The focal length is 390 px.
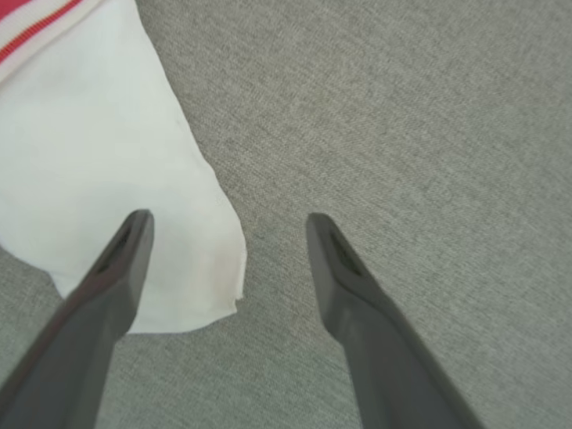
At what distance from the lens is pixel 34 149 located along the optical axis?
0.112 m

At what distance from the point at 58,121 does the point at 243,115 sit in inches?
2.63

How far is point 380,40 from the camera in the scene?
15.6 cm

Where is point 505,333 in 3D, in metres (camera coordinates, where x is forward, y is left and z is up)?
(0.177, -0.088, -0.048)

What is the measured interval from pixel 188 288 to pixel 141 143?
53 millimetres

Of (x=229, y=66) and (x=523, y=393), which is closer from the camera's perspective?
(x=229, y=66)

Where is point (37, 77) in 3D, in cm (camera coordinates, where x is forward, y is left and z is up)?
(10.9, 7.9, 4.4)

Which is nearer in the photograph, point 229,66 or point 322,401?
point 229,66

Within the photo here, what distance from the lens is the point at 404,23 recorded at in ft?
0.518

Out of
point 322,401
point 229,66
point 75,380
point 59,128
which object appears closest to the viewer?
point 75,380

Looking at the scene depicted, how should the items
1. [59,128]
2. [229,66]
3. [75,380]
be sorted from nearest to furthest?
[75,380], [59,128], [229,66]

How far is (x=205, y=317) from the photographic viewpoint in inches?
5.48

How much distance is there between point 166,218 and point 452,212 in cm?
11.3

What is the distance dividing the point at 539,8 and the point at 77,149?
195mm

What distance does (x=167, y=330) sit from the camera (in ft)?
0.445

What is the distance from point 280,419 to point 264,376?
0.019m

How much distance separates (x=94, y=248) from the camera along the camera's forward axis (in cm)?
12.2

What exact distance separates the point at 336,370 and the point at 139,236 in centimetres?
10.8

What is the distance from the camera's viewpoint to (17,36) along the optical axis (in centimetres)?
10.3

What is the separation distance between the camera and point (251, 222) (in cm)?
15.1

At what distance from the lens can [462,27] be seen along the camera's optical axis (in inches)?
6.46

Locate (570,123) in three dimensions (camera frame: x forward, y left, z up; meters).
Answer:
(0.178, -0.118, 0.039)

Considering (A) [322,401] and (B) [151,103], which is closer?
(B) [151,103]
